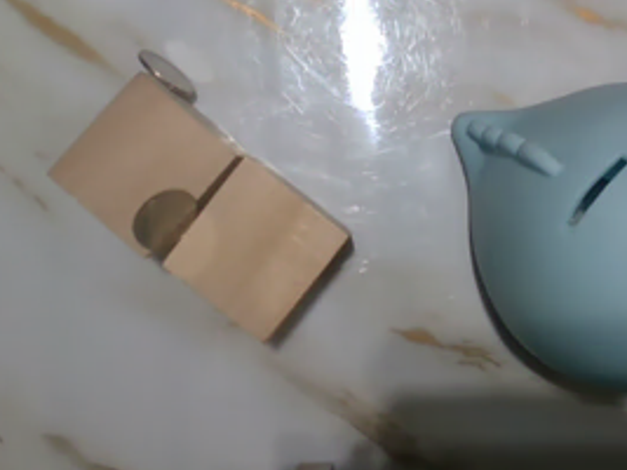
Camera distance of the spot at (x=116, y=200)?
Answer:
38.4 centimetres
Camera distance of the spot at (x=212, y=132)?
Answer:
38.2 centimetres
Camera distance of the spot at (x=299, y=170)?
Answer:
42.9 centimetres
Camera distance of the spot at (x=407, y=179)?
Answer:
42.6 centimetres
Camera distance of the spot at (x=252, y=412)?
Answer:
43.3 centimetres
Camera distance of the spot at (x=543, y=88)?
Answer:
42.1 centimetres
